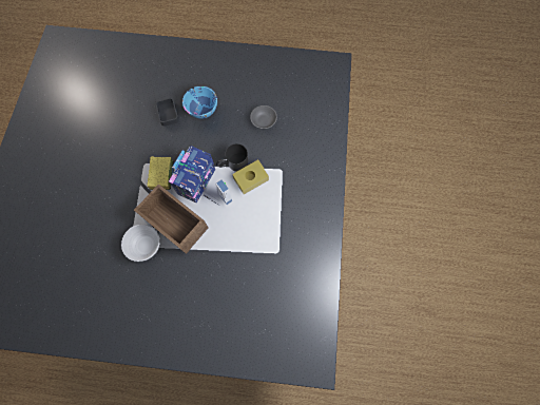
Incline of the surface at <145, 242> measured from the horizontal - 2°
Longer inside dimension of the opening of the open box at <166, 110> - 8.0 cm
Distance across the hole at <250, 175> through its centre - 3.3 cm
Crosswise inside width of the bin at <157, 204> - 8.7 cm
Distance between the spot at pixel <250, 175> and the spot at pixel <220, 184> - 14.7 cm
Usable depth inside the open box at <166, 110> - 2.0 cm
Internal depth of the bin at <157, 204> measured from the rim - 7.7 cm
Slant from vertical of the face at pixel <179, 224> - 90°
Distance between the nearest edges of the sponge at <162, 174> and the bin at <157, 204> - 1.2 cm
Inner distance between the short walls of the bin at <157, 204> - 16.4 cm
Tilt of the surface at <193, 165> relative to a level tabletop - 0°
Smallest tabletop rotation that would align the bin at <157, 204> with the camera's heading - 52°
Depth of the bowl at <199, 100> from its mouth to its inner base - 5.8 cm
